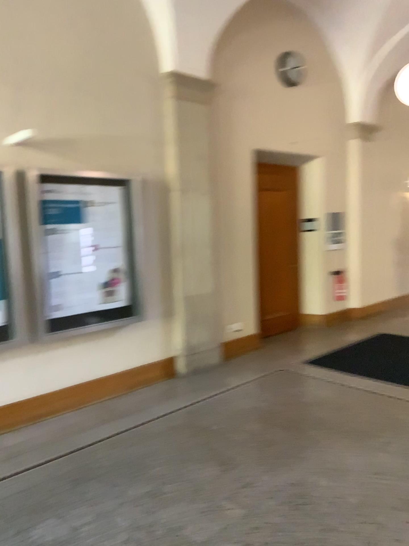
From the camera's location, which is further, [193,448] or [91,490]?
[193,448]

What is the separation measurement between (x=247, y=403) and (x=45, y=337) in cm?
195

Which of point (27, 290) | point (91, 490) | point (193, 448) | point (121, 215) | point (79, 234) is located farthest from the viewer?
point (121, 215)

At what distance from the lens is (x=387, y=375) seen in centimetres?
478

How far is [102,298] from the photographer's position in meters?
4.49

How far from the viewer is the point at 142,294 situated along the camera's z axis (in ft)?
16.1

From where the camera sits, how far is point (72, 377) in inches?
171

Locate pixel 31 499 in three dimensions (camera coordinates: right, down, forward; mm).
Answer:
(-1073, 1449, 2852)

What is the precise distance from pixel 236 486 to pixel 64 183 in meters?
2.92

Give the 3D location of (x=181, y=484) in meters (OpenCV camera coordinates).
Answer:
(-0.15, 1.40, 2.95)

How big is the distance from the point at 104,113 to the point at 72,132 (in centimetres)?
43

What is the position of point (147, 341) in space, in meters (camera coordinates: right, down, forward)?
(-0.62, 0.81, 4.99)

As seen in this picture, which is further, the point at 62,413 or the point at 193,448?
the point at 62,413

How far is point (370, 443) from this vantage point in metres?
3.40

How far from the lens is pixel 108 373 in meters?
4.63

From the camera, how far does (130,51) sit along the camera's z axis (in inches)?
184

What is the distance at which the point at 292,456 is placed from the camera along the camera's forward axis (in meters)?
3.25

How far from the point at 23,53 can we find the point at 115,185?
1388 millimetres

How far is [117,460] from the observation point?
3.29 meters

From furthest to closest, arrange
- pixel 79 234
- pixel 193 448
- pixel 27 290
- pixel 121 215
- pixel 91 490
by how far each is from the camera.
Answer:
pixel 121 215 > pixel 79 234 > pixel 27 290 > pixel 193 448 > pixel 91 490

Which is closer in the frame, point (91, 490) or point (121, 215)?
point (91, 490)

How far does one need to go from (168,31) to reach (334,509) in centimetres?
467

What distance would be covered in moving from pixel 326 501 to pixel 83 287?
9.02 ft
